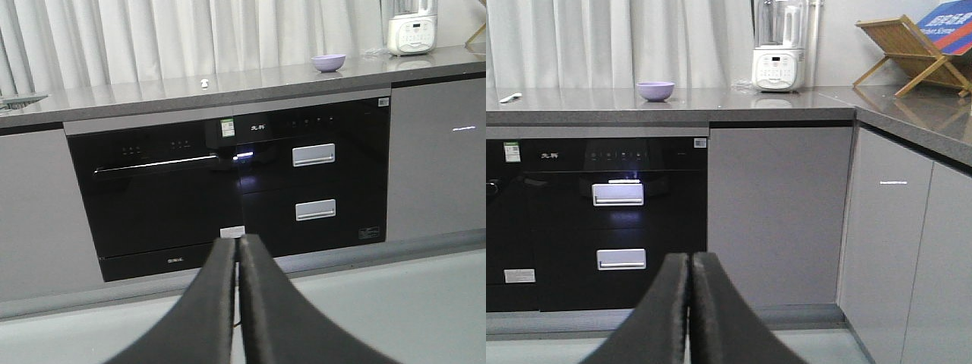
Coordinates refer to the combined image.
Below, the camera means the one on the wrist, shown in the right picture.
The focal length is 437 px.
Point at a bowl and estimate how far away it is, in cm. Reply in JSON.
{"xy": [655, 90], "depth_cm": 146.0}
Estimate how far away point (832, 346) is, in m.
1.53
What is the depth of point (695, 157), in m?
1.41
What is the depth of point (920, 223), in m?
1.03
